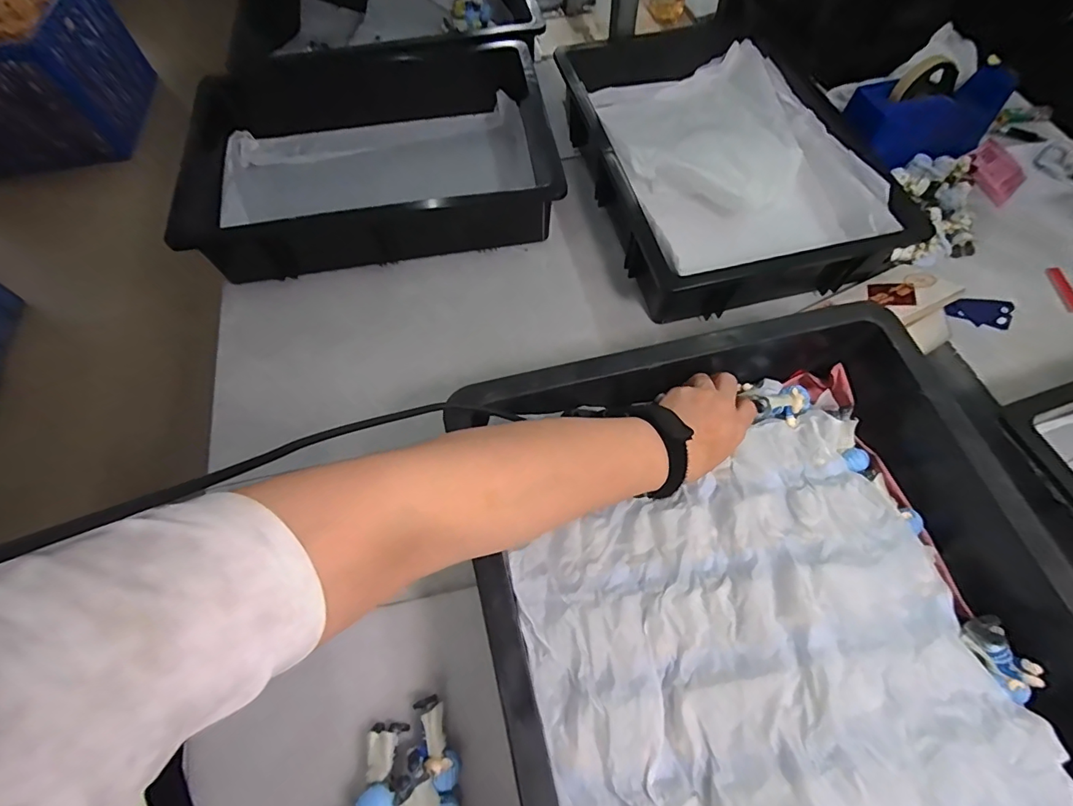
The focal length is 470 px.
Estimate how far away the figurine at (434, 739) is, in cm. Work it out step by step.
Edges: (426, 697), (449, 795)
Physical size ≈ 7.9 cm
Apparent size = √((449 - 426)² + (795 - 697)²) = 101 px
Depth = focal length × physical size / apparent size = 470 × 7.9 / 101 = 36.8 cm
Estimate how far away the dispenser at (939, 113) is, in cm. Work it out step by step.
Edges: (841, 114), (1017, 82)
Physical size ≈ 23.3 cm
Apparent size = √((1017 - 841)² + (114 - 82)²) = 179 px
Depth = focal length × physical size / apparent size = 470 × 23.3 / 179 = 61.2 cm
